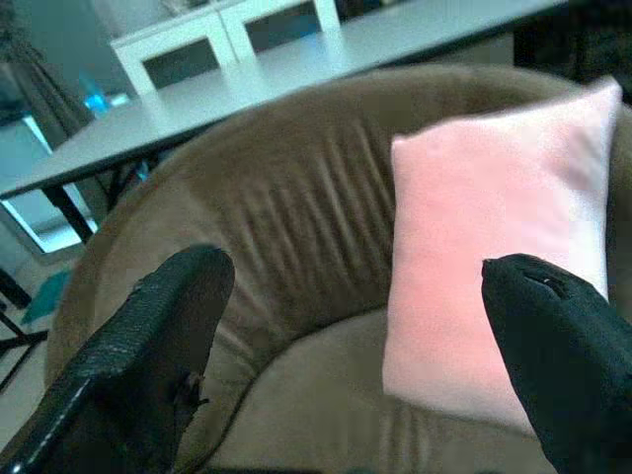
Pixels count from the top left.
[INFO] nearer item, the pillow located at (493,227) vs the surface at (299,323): the pillow located at (493,227)
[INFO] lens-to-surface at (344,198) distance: 25.1 inches
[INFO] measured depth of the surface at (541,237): 18.0 inches
